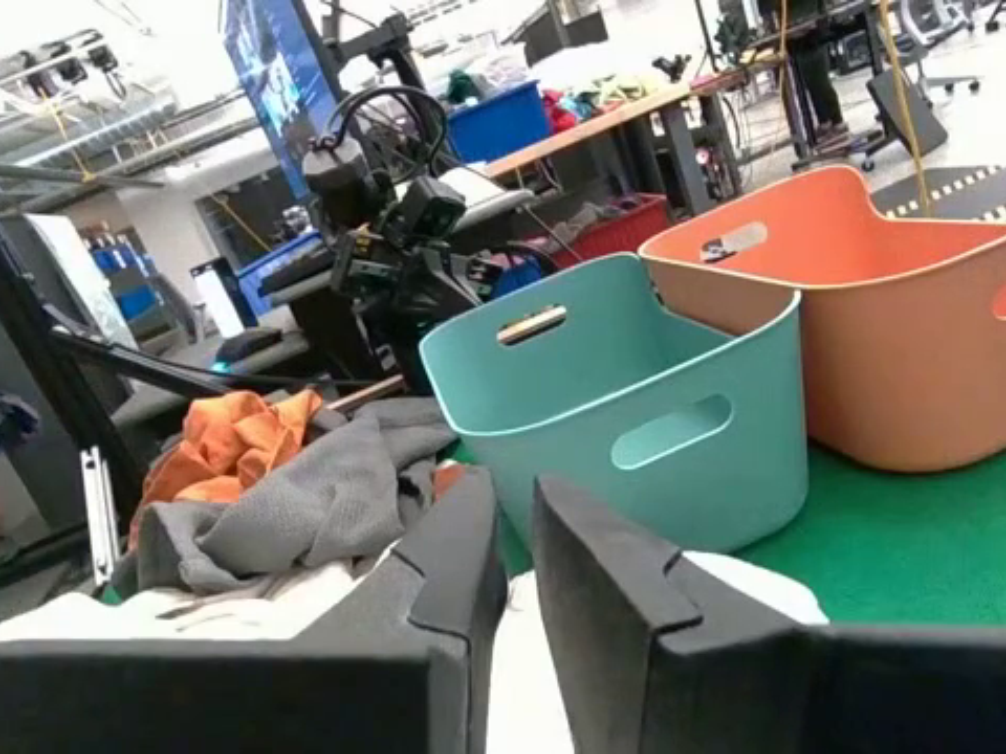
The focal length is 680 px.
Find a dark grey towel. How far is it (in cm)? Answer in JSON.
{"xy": [325, 512], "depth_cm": 42.8}
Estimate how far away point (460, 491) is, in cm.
9.6
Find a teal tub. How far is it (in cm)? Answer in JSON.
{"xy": [600, 419], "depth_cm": 31.1}
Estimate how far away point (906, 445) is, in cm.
35.4
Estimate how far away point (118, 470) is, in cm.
74.7
